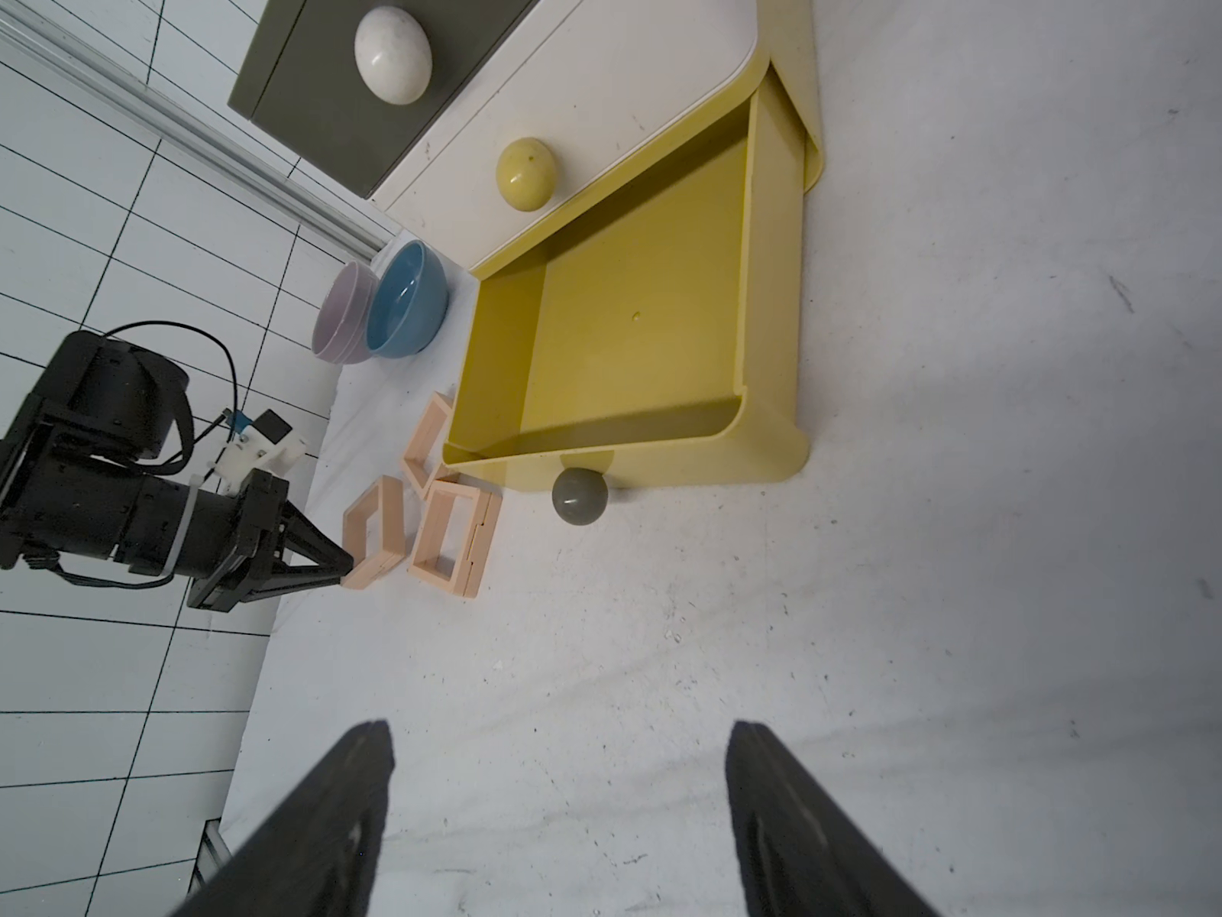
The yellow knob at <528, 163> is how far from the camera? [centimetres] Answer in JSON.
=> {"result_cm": 23.3}
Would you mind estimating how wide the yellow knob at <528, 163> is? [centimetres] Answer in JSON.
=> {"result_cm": 2.8}
